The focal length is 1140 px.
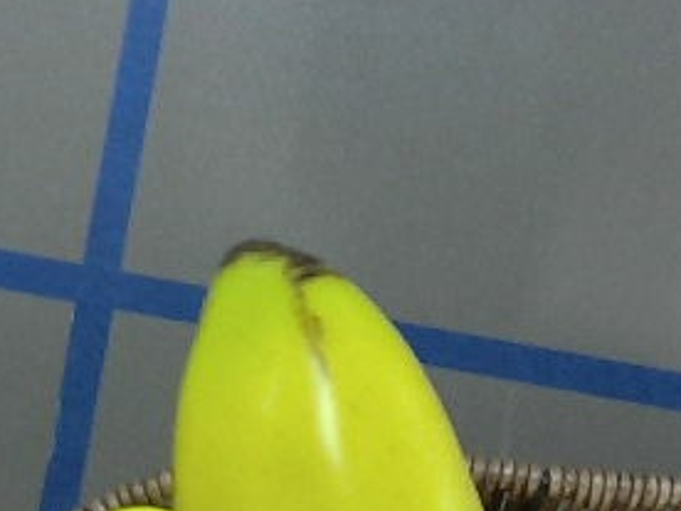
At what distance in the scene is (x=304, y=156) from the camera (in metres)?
0.304

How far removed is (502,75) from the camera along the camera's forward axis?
308mm

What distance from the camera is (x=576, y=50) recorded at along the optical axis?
31.0 centimetres

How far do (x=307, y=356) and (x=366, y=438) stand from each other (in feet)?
0.040

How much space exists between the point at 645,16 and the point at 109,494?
0.619 ft

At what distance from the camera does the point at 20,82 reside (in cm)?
30.1

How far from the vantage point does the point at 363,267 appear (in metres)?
0.302

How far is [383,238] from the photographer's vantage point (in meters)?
0.303

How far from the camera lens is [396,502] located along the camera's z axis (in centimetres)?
12.9

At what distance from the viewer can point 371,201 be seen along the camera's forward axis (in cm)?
30.3

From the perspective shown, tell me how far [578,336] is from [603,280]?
16 millimetres

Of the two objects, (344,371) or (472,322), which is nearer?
(344,371)

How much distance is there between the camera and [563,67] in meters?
0.309

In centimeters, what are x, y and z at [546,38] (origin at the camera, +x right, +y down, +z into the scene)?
(5.5, -5.7, 31.0)

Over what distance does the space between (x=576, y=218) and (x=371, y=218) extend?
54 millimetres

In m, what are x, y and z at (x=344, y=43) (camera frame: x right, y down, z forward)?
(0.001, -0.056, 0.307)

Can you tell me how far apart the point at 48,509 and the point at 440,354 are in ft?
0.364

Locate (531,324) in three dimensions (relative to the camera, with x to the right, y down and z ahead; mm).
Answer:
(51, 18, 303)

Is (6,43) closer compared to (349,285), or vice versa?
(349,285)

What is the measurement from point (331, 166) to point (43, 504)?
11.7cm
